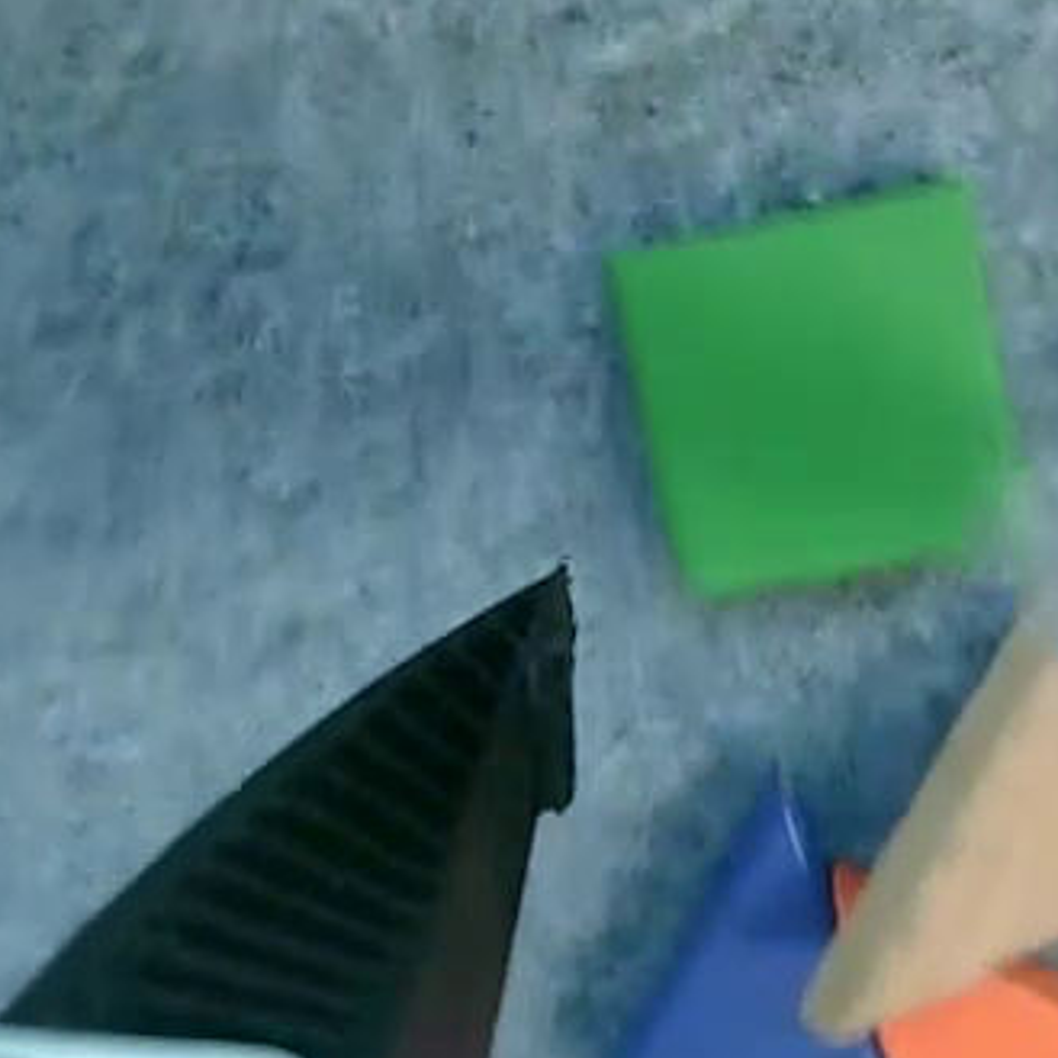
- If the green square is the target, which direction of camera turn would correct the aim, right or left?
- right
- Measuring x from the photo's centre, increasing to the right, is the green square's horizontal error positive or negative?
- positive
